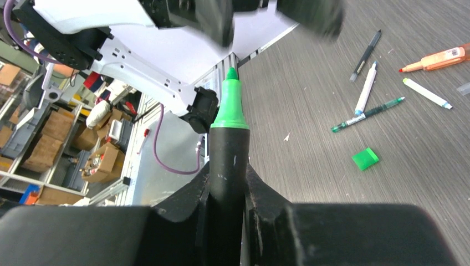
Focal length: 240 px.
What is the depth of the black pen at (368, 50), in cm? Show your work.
Real size ≈ 12.0 cm
Edge pixels: (351, 81), (381, 29)
Apparent size = √((381 − 351)² + (81 − 29)²) = 60 px
Distance from the camera = focal length × real size / apparent size = 240 × 12.0 / 60 = 48.0 cm
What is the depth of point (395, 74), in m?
0.41
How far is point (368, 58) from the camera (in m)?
0.46
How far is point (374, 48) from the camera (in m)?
0.46
